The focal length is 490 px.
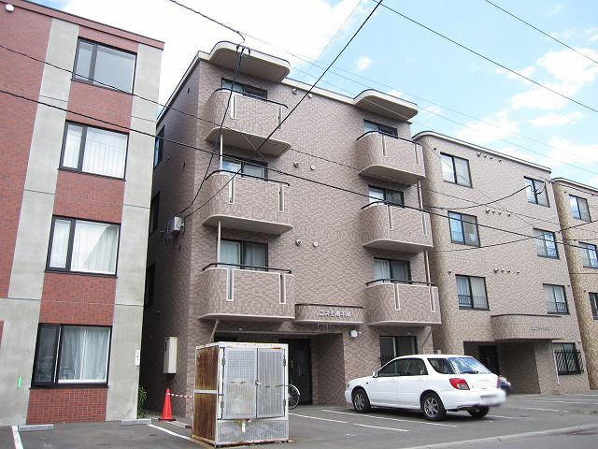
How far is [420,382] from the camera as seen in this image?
1238 cm

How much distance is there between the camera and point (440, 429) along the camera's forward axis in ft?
35.1

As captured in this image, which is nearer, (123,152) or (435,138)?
(123,152)

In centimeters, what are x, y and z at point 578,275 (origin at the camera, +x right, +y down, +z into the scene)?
(1467, 267, 2594)

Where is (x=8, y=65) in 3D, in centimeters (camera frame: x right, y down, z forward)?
(-782, -430, 1334)

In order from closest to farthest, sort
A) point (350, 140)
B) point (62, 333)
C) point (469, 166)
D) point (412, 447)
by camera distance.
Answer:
point (412, 447) → point (62, 333) → point (350, 140) → point (469, 166)

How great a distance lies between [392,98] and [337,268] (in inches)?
304

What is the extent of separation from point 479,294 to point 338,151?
8890mm

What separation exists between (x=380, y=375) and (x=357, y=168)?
860 centimetres

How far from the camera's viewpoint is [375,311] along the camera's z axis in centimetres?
1745

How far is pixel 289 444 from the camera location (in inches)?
367

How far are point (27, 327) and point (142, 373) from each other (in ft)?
24.0

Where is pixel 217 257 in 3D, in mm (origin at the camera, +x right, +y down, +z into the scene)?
(-2450, 994, 14828)

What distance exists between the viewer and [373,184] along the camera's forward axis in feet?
65.2

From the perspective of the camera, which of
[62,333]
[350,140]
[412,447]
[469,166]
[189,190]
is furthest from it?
[469,166]

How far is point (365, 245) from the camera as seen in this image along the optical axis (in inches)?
727

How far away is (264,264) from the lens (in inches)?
647

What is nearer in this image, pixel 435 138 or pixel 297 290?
pixel 297 290

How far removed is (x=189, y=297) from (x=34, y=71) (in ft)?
25.1

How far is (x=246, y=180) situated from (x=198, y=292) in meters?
3.74

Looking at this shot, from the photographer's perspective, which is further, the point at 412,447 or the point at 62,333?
the point at 62,333

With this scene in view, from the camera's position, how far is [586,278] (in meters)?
26.2

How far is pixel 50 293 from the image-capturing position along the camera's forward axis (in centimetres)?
1238
